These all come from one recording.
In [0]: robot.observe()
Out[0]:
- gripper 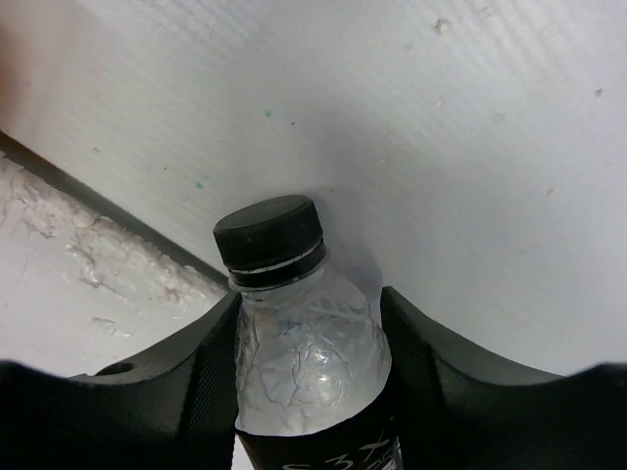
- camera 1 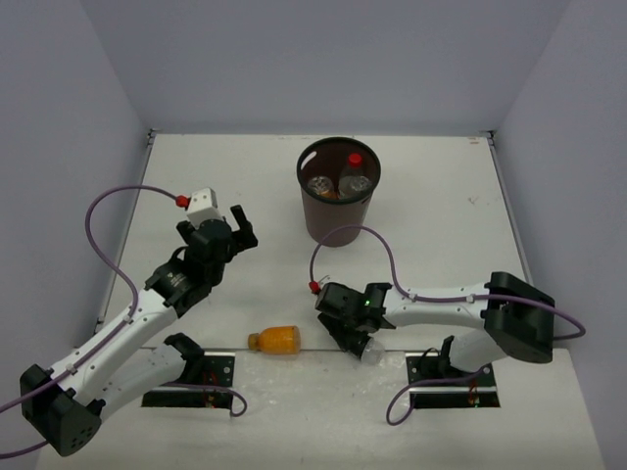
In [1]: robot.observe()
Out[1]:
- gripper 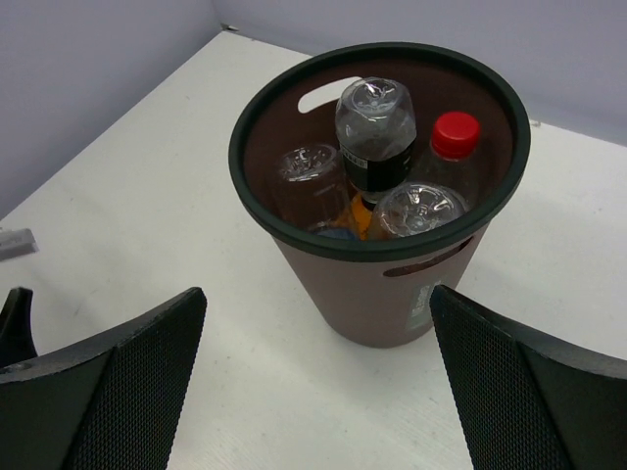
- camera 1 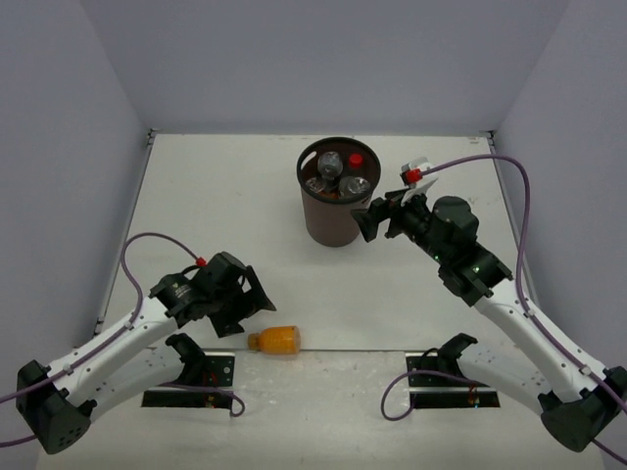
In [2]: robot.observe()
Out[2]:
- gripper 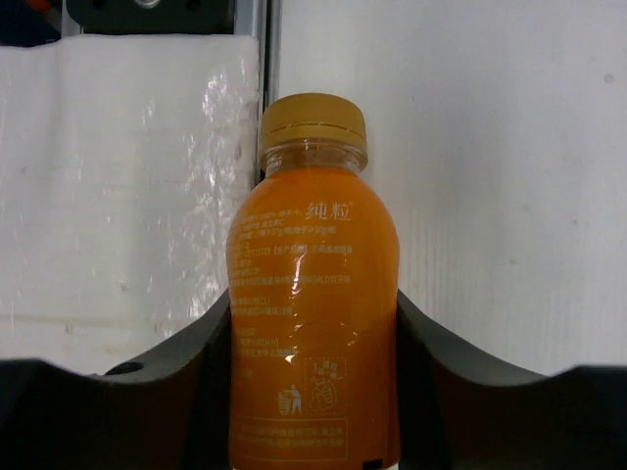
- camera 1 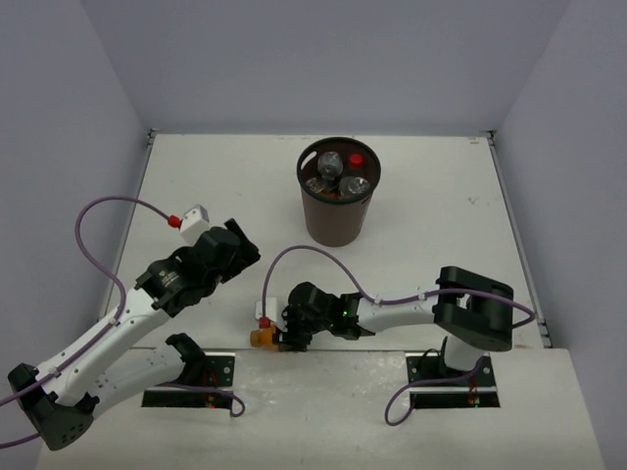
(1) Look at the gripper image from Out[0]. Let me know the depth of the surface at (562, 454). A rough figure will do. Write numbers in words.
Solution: Forty-five millimetres
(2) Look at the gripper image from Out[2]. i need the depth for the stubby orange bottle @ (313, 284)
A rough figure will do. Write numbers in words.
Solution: Ninety-nine millimetres
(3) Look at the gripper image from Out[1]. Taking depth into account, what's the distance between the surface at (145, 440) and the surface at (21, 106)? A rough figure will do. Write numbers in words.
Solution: Seven hundred forty-three millimetres
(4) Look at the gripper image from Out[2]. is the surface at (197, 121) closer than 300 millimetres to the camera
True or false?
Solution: True
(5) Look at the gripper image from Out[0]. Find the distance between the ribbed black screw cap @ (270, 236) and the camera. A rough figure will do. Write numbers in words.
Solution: One hundred eight millimetres
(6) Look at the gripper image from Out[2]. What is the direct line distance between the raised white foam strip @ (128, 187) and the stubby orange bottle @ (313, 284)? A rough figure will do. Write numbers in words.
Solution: One hundred thirteen millimetres
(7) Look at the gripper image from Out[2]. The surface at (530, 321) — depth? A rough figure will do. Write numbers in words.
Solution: One hundred sixty-three millimetres
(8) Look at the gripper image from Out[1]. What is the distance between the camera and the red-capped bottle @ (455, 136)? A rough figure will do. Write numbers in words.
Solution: Two hundred sixty-two millimetres
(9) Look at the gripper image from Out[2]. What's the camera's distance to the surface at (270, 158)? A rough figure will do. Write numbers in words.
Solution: One hundred twenty-nine millimetres
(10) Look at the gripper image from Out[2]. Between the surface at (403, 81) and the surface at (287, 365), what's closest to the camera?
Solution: The surface at (287, 365)
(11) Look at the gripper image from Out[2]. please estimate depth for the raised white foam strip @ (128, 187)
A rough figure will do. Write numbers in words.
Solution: One hundred sixty-eight millimetres
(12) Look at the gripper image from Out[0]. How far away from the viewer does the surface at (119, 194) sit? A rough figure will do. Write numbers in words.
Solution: One hundred thirty-six millimetres
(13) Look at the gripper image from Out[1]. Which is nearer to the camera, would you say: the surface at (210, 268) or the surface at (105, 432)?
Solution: The surface at (105, 432)
